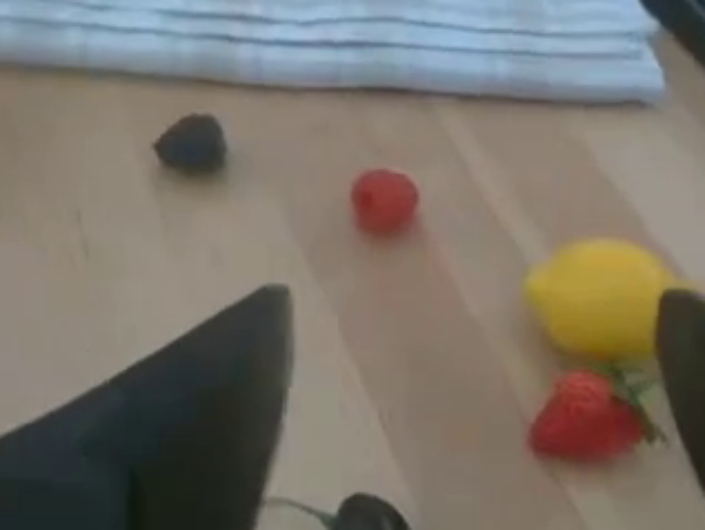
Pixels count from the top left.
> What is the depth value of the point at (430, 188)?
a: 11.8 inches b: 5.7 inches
a
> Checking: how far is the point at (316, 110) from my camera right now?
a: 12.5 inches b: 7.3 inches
a
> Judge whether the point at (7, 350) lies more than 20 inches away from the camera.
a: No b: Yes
a
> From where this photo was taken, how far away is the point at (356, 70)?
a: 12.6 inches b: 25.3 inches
a
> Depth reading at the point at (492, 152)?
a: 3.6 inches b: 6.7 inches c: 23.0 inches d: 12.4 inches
d
